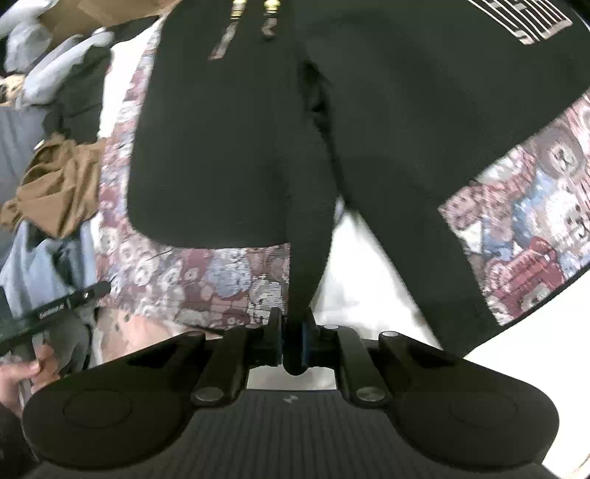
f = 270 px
If I'm looking through this camera, how far away is the spot at pixel 380,243? Roughly is fine. Tell me briefly.
Answer: I'd estimate 6 in.
Depth to the spot at pixel 402,144, please. Roughly is fine. Tell me briefly.
Answer: Looks like 6 in.
Less than 7 in from the camera: is that where the spot at pixel 422,199 is? True or false?
Answer: true
